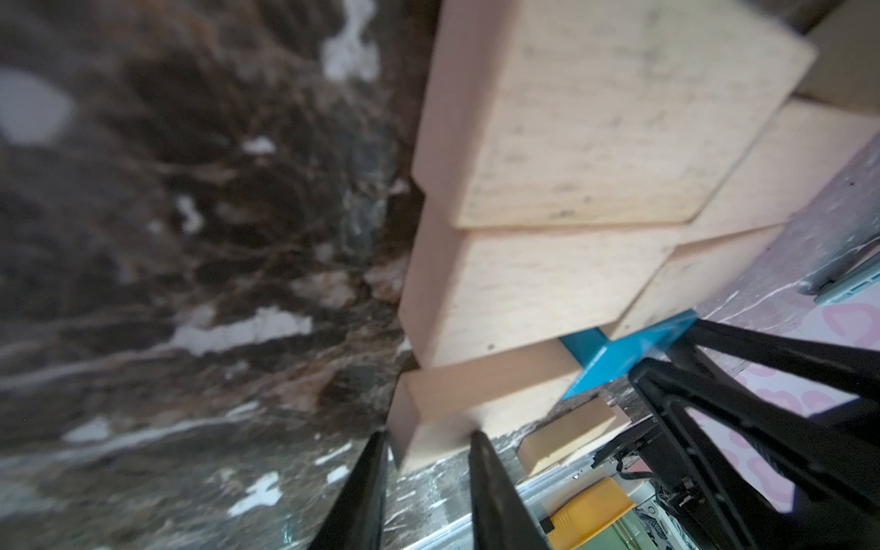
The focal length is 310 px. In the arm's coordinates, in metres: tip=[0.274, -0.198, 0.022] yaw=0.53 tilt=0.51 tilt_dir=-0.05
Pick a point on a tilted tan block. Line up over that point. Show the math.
Tilted tan block: at (475, 395)
Going straight down, the gripper lands at: (430, 449)
Error right in the image ≈ 0.012 m
Error up in the image ≈ 0.024 m
Image right, in the arm's axes = (cos(yaw), sin(yaw)) = (cos(0.53), sin(0.53)) = (0.863, 0.506)
Image up, in the arm's axes = (-sin(yaw), cos(yaw)) = (-0.506, 0.863)
Move = error right * image right + error up * image up = 0.012 * (0.863, 0.506) + 0.024 * (-0.506, 0.863) = (-0.002, 0.027) m
New position = tip + move = (0.274, -0.198) + (-0.002, 0.027) = (0.272, -0.171) m
Length of the move = sqrt((-0.002)^2 + 0.027^2) = 0.027 m
Lined up before moving (within 0.02 m)? 0.027 >= 0.02, so no
